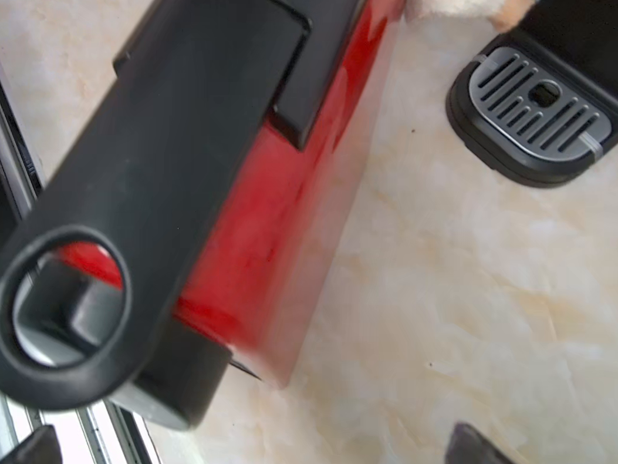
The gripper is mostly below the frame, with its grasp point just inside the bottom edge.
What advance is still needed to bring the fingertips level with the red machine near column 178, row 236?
The along-axis distance from the fingertips to the red machine near column 178, row 236 works out to 1.6 cm.
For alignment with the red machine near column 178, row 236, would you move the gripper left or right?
In the photo, the red machine near column 178, row 236 is found to the left of the gripper.
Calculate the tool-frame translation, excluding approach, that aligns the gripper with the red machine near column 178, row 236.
To center the red machine near column 178, row 236 on the tool axis, the gripper moves 1.8 cm left and 4.7 cm up.
